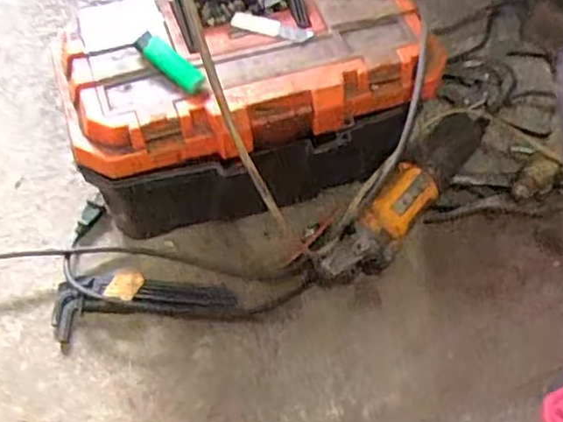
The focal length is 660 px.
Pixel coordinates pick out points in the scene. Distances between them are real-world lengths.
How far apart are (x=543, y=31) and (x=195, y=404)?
2.375 ft

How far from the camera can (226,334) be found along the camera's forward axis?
2.385 feet

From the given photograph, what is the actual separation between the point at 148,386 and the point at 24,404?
127 millimetres

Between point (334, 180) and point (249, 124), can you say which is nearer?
point (249, 124)

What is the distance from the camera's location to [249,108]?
24.75 inches

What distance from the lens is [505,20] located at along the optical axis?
978mm

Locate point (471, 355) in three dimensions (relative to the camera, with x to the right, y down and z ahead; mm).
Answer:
(212, 161, 733)

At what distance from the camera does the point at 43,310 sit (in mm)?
737

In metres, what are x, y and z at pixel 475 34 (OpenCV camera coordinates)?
(0.282, -0.257, 0.963)

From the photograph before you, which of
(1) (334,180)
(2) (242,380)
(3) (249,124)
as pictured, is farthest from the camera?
(1) (334,180)

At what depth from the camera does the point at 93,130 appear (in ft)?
2.02

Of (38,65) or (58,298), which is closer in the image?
(58,298)

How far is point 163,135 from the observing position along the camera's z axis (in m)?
0.62

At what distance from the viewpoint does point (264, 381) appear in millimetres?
701

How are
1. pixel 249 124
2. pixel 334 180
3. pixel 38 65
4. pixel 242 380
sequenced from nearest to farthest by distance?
pixel 249 124, pixel 242 380, pixel 334 180, pixel 38 65

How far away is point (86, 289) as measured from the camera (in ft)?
2.38

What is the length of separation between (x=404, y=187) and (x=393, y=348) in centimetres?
18.1

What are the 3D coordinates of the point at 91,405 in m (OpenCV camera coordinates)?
(-0.198, 0.203, 0.685)

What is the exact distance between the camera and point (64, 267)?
75.0 cm

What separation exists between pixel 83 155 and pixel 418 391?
42.5 centimetres

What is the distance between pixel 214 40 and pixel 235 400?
0.37 m

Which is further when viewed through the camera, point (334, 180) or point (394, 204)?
point (334, 180)

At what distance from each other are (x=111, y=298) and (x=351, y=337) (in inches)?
10.54
